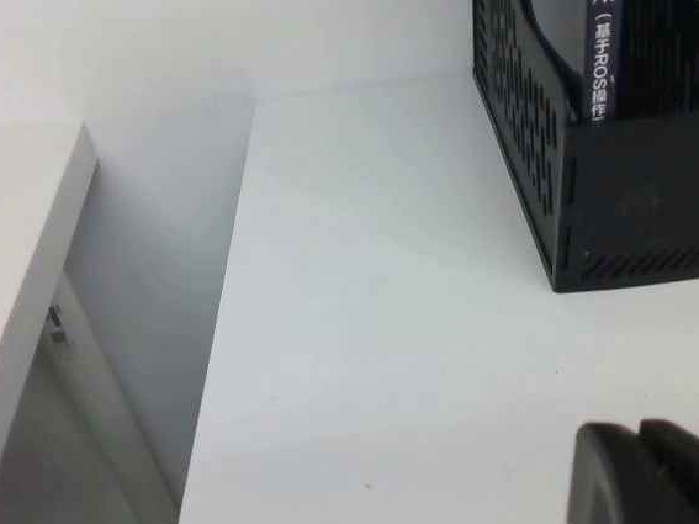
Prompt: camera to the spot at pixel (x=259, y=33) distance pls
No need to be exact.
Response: 60 centimeters

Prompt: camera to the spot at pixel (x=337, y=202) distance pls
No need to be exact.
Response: 49 centimeters

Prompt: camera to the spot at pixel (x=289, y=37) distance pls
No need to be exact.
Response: 61 centimeters

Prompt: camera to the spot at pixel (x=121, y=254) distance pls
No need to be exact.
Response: 73 centimeters

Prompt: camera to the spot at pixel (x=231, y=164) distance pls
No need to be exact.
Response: 67 centimeters

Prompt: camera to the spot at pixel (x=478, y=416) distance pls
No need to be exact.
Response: 33 centimeters

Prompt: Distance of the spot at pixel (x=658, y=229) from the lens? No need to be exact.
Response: 37 centimeters

